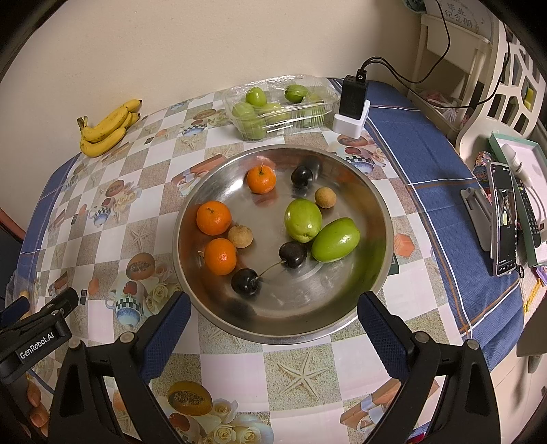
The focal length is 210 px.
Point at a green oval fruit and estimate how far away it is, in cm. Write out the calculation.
Pixel: (338, 238)
Endpoints: (325, 226), (344, 256)
Apparent size = √((344 - 325)² + (256 - 226)²) = 36 px
Actual size ≈ 3.5 cm
Distance = focal length × actual size / apparent size = 210 × 3.5 / 36 = 20.4 cm
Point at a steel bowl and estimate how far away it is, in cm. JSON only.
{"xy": [303, 304], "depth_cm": 19.9}
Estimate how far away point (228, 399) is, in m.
0.15
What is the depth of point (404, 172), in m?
0.26
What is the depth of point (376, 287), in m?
0.17
